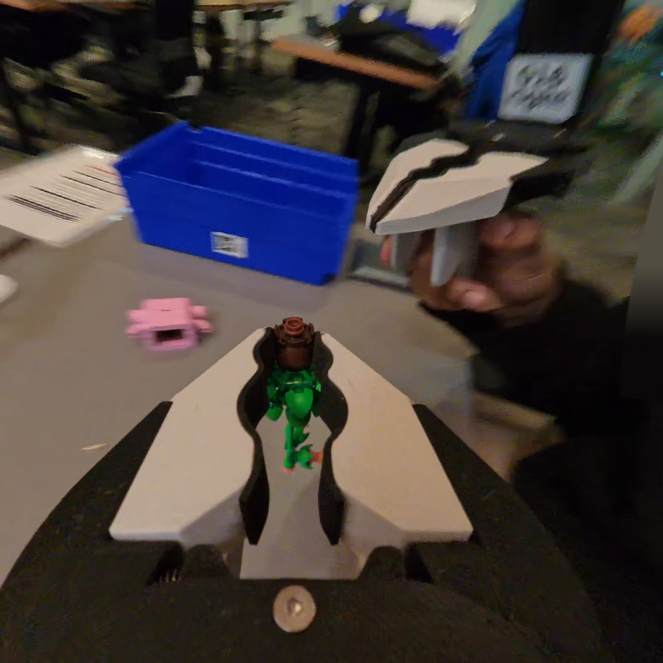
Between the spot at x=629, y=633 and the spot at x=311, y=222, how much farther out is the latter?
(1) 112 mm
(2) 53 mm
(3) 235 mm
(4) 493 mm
(3) 235 mm
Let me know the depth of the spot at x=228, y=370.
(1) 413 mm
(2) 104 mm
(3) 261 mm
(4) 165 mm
(2) 104 mm
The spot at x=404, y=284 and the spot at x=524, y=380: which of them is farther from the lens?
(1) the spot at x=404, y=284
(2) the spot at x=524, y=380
(1) the spot at x=404, y=284
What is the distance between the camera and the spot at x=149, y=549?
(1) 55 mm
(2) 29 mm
(1) 55 mm
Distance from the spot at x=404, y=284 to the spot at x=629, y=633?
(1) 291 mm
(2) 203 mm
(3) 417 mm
(3) 417 mm
